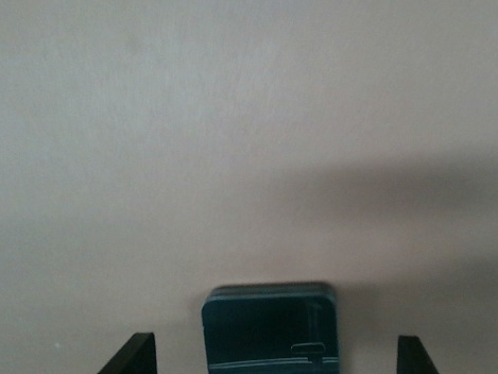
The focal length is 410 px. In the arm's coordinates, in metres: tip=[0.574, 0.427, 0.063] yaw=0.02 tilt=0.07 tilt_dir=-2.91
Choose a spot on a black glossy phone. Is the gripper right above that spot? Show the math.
Black glossy phone: at (274, 359)
Spot straight below the gripper: (291, 300)
Offset right in the image ≈ -0.010 m
Offset up in the image ≈ -0.033 m
Image right, in the arm's axes = (cos(yaw), sin(yaw)) = (cos(0.02), sin(0.02)) = (1.000, 0.020)
Image up, in the arm's axes = (-sin(yaw), cos(yaw)) = (-0.020, 1.000)
Move = offset right * image right + offset up * image up = -0.010 * (1.000, 0.020) + (-0.033) * (-0.020, 1.000) = (-0.009, -0.033) m
New position = tip + move = (0.574, 0.427) + (-0.009, -0.033) = (0.565, 0.394) m
Length of the move = sqrt((-0.009)^2 + (-0.033)^2) = 0.034 m
Lined up (within 0.02 m)? 0.034 >= 0.02, so no
